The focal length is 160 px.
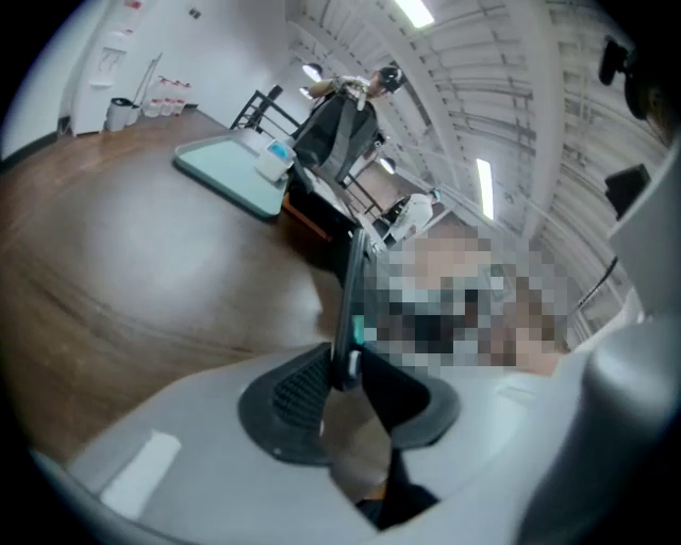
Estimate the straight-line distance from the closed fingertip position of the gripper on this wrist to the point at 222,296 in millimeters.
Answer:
161

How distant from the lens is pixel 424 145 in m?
2.93

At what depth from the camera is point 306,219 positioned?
1.450ft

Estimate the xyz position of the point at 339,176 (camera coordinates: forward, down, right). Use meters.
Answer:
(0.662, -0.409, -0.003)

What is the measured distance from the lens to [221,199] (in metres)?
0.25

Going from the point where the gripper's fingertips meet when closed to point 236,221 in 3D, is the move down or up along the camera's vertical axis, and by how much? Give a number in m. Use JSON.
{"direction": "up", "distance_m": 0.135}

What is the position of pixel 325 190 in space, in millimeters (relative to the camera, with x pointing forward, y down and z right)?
(426, -218, -44)

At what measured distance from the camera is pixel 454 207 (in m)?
3.38

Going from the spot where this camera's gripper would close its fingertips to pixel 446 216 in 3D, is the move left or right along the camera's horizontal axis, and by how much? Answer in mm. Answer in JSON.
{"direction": "right", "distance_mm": 2682}

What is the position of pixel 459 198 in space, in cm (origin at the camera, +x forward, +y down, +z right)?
(315.8, -164.7, 284.3)

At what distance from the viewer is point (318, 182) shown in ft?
1.41

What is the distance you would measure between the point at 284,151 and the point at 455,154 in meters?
3.51

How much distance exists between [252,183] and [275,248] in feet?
0.70

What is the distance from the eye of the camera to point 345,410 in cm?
17.4

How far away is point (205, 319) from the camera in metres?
0.14

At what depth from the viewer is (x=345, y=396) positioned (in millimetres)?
190

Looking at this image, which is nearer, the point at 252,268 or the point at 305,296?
the point at 252,268

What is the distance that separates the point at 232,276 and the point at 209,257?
41mm

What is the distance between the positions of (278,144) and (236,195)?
0.976ft

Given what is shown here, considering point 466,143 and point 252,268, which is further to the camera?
point 466,143

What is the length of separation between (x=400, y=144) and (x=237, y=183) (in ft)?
15.63

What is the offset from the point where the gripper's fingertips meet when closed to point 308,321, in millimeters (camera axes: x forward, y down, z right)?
(137, 35, -61)

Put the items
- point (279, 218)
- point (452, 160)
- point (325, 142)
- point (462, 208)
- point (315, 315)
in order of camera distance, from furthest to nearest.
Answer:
point (462, 208), point (452, 160), point (325, 142), point (279, 218), point (315, 315)

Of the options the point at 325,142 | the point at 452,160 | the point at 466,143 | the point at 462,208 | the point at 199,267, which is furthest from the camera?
the point at 462,208

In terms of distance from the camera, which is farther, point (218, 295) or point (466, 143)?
point (466, 143)

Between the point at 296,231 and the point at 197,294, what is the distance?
285 mm

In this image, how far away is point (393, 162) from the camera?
369.5cm
